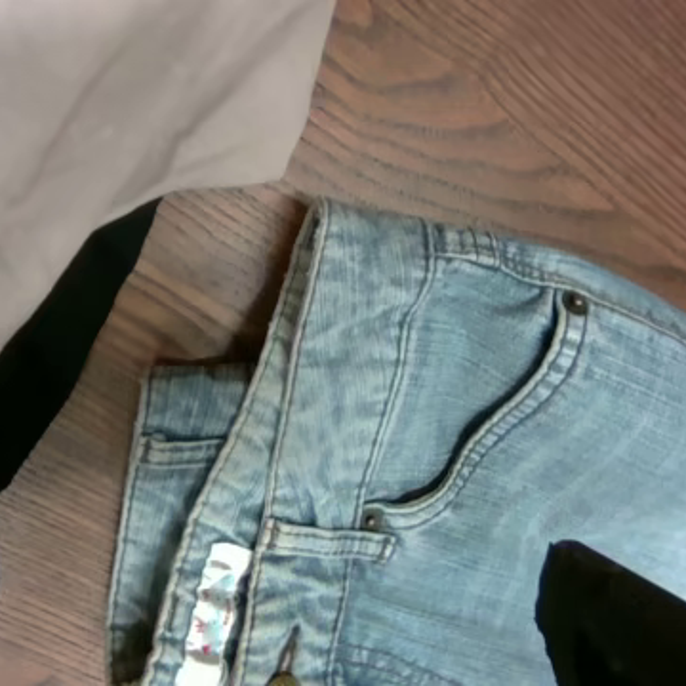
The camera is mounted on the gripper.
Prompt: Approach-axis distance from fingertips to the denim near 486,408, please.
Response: 12.3cm

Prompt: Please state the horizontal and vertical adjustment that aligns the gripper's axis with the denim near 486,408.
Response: 8.1cm right, 4.9cm down

